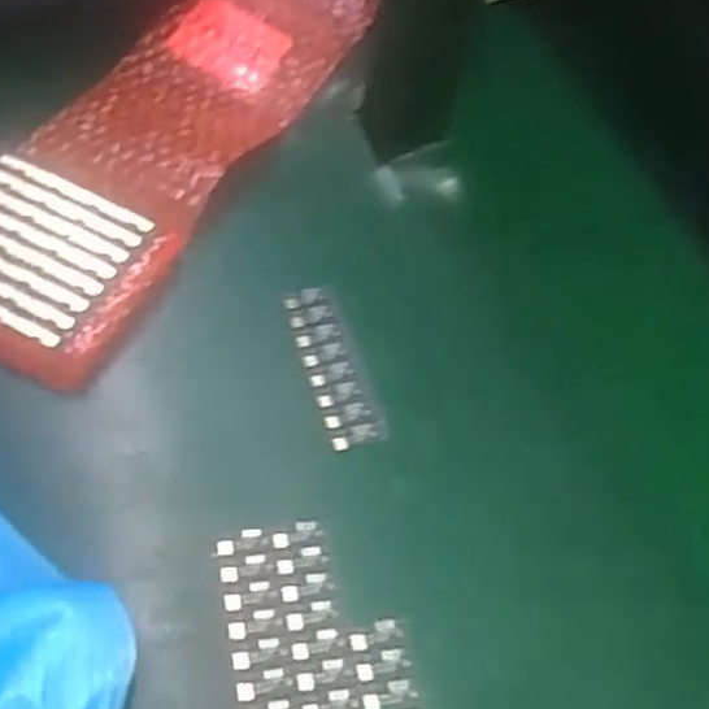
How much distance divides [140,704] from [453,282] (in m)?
0.267

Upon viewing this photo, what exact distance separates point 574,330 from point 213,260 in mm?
201

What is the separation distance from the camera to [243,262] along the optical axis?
49.2 centimetres

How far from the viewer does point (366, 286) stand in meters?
0.498

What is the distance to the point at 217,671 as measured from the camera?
0.383 m

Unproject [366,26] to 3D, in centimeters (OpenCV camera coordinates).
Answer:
(0.9, -22.5, 61.2)

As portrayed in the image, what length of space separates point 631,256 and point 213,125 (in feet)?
0.846

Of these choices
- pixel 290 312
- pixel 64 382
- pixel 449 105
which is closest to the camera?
pixel 64 382

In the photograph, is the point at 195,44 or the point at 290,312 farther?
the point at 195,44

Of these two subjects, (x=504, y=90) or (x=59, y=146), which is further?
(x=504, y=90)

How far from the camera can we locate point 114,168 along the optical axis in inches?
20.09

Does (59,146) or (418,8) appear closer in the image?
(59,146)

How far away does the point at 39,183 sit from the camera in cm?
48.9

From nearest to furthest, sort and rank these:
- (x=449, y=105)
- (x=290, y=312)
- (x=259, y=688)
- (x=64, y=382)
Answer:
(x=259, y=688)
(x=64, y=382)
(x=290, y=312)
(x=449, y=105)

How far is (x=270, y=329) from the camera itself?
1.563 feet

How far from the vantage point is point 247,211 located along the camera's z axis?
511 mm

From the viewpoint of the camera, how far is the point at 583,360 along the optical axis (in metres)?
0.501

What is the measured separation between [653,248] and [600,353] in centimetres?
8.5

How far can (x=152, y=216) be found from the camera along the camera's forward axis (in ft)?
1.605

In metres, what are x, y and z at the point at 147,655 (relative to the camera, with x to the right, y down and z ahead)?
(-0.086, 0.124, 0.383)

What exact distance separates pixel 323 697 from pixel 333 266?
0.726ft

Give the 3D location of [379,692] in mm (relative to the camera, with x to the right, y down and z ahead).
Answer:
(9, 137, 387)

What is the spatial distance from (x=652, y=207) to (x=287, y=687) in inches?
13.83
